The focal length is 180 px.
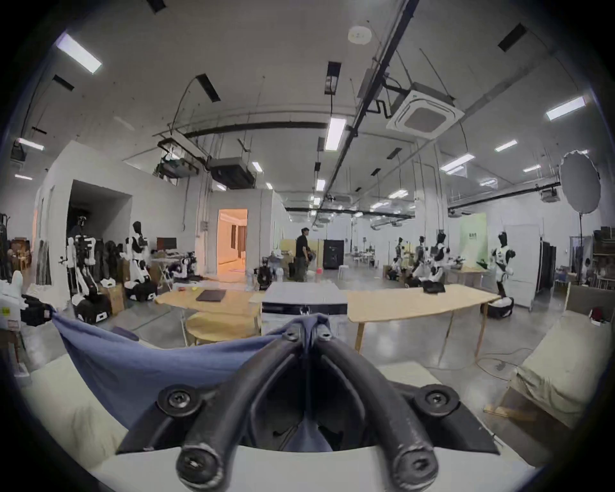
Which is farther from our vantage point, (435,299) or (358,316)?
(435,299)

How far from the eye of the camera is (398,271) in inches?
218.36

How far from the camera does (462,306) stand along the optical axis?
113.3cm

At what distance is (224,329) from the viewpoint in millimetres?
1421

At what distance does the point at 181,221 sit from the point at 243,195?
2340 mm

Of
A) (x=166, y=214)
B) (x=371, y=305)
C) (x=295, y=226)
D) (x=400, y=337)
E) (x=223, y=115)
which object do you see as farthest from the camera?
(x=295, y=226)

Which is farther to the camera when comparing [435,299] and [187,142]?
[187,142]

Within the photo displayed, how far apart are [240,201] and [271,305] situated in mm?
5640

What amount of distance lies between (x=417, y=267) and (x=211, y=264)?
659.3 cm

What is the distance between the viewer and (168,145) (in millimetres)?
3585

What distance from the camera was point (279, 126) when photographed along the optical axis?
3199mm

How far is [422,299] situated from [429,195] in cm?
548.3

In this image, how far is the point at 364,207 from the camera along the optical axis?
8.23m

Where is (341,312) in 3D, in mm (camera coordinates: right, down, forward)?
(224, 438, 1147)

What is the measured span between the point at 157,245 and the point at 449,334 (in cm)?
654.7

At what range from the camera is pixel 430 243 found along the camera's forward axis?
5.21m

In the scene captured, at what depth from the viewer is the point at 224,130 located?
10.234 feet

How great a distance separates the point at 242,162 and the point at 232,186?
121.6 centimetres

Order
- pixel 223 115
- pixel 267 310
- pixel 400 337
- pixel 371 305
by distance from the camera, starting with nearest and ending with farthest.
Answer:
pixel 267 310
pixel 371 305
pixel 400 337
pixel 223 115

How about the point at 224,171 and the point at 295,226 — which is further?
the point at 295,226

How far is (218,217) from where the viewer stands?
591.2 cm

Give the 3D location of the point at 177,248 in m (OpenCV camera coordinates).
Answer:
(-4.187, 0.079, 4.893)

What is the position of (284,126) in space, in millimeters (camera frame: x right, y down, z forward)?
(-469, -2456, 3184)
